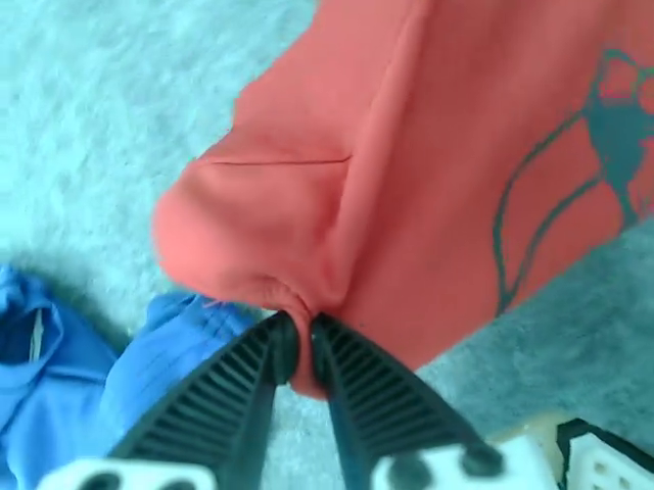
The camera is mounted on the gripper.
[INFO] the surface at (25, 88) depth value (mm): 263
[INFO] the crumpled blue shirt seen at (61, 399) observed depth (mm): 230
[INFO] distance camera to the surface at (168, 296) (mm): 230
